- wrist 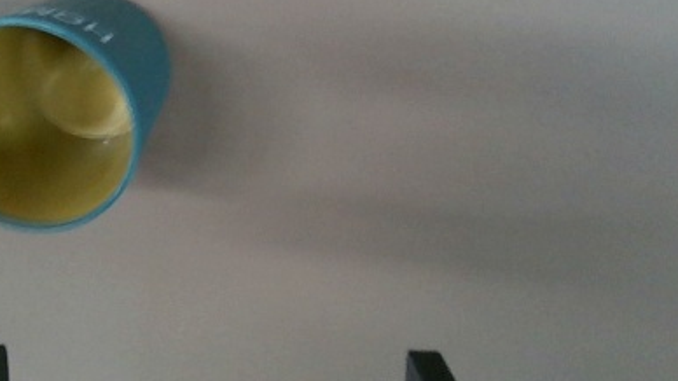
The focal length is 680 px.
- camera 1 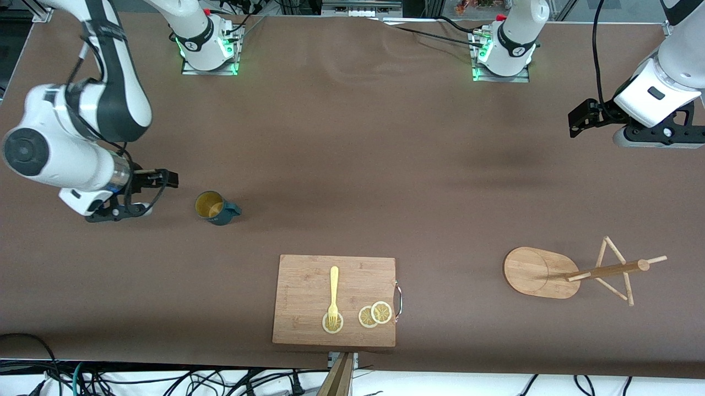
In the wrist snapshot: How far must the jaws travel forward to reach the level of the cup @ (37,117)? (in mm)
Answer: about 175 mm
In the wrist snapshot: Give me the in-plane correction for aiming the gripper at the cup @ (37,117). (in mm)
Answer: left 96 mm, then up 40 mm
